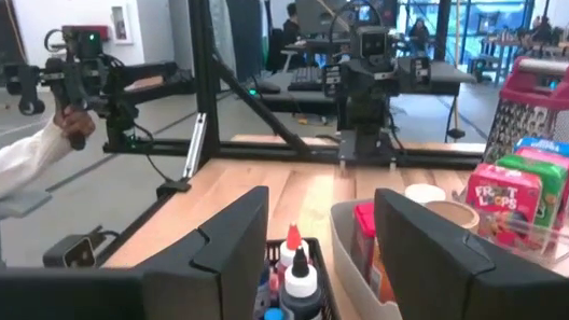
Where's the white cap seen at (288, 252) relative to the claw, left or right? left
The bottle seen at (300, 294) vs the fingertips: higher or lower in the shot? lower
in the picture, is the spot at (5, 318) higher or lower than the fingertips lower
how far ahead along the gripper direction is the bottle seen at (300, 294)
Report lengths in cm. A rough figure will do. 13 centimetres
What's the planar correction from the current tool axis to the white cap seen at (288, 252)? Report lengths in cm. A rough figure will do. left: 2 centimetres / down: 15 centimetres
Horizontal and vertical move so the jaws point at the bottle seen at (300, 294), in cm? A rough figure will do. left: 1 centimetre and down: 16 centimetres
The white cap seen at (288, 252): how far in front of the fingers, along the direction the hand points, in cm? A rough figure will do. 17 centimetres
